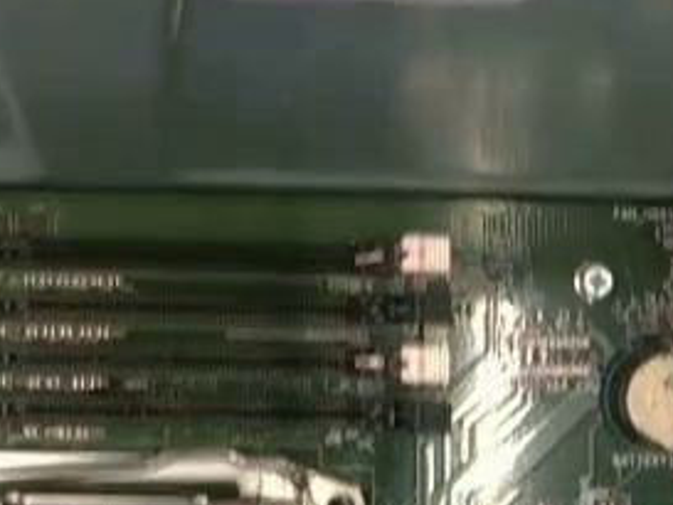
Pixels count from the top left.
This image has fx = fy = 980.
For this image, determine the depth of the round coin battery @ <669, 397>. I need it in cm. No need to be exact.
21 cm
For this image, determine the depth of the green circuit board @ <528, 437>. I need it in cm. No need to be exact.
21 cm
For this image, determine the depth of the spot at <129, 415>. I need it in cm. No need to be exact.
19 cm
For this image, determine the depth of the spot at <334, 65>. I need it in cm. No need to be exact.
13 cm
For this image, determine the depth of the cpu cover @ <97, 488>. I need it in cm. No need to be exact.
18 cm
For this image, determine the depth of the spot at <240, 168>. I need it in cm. No need to be exact.
19 cm
